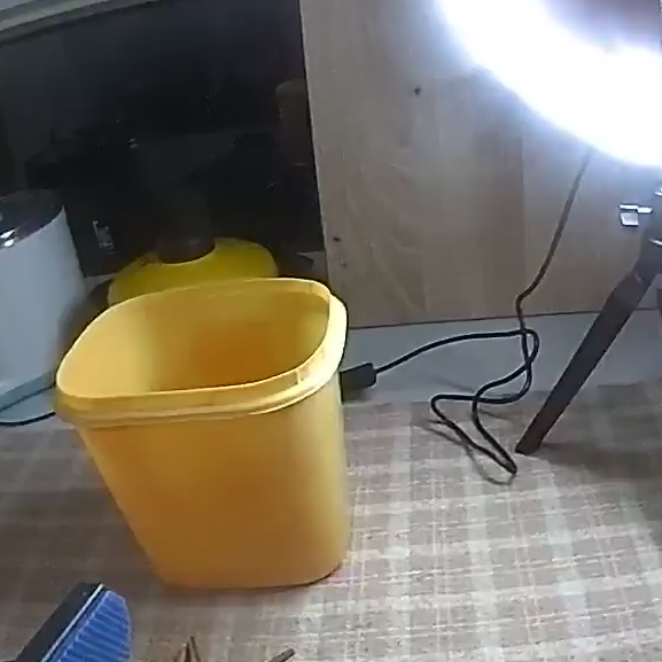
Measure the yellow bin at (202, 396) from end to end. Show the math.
Physical size ≈ 17.3 cm
Edges: (199, 283), (205, 586)
Apparent size = √((205 − 199)² + (586 − 283)²) = 303 px
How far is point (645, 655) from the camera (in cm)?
32.8
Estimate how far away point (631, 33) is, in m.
0.522
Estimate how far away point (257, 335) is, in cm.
39.9
